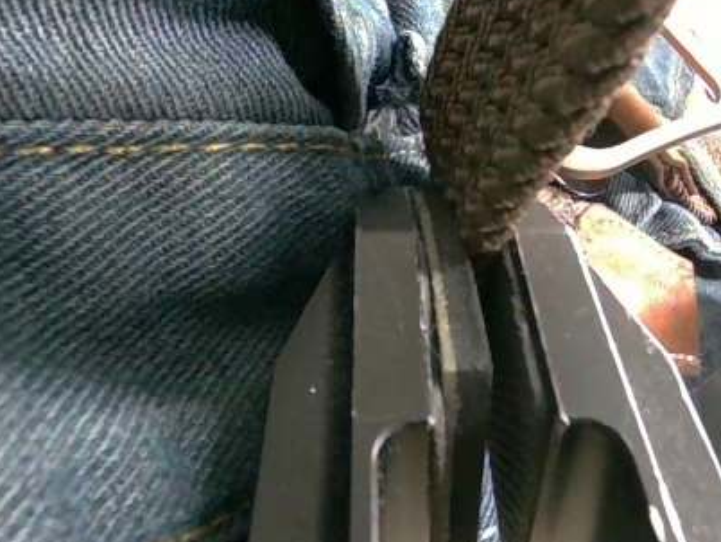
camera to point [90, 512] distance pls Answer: 0.069 m
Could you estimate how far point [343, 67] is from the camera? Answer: 0.102 m
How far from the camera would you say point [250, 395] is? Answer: 0.083 m
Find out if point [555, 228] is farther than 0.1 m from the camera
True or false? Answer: false
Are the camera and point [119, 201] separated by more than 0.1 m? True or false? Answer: false
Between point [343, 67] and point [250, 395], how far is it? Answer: 0.048 m
